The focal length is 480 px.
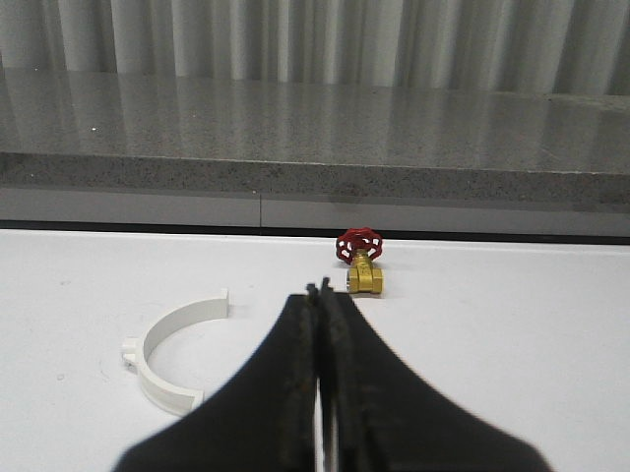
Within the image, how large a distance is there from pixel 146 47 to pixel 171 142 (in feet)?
1.834

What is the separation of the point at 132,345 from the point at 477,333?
0.296 m

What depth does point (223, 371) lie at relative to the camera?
1.244 ft

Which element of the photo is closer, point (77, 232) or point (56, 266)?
point (56, 266)

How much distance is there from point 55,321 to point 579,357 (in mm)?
452

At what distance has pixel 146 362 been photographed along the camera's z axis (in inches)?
15.02

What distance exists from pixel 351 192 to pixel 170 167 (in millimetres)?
216

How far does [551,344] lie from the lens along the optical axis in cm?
42.7

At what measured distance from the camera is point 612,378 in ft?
1.278

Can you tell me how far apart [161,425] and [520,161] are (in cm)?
49.3

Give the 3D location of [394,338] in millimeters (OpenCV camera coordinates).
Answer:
(69, 109, 424)

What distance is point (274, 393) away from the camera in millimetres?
75

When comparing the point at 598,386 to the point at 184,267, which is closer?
the point at 598,386

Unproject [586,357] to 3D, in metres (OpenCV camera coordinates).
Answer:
(0.229, 0.121, 0.412)

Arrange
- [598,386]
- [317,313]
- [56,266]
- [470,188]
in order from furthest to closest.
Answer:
[470,188], [56,266], [598,386], [317,313]

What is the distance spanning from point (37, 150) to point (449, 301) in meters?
0.483

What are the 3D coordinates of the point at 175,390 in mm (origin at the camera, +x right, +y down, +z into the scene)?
(-98, 123, 339)

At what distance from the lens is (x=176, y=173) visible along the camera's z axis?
570mm

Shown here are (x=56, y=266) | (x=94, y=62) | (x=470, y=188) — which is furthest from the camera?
(x=94, y=62)

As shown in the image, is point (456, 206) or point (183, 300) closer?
point (183, 300)

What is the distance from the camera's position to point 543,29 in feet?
3.573

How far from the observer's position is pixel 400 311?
0.465 m

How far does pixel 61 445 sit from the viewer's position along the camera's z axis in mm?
307
